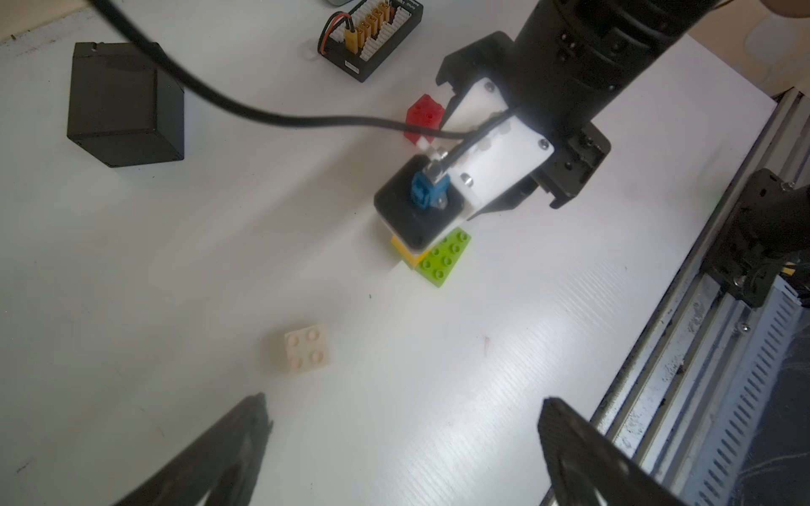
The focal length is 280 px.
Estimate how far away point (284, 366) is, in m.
0.25
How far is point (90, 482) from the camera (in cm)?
21.3
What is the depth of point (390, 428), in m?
0.25
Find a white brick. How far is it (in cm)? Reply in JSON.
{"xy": [307, 352], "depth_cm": 22.1}
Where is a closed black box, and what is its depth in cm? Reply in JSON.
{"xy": [122, 106], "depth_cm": 25.3}
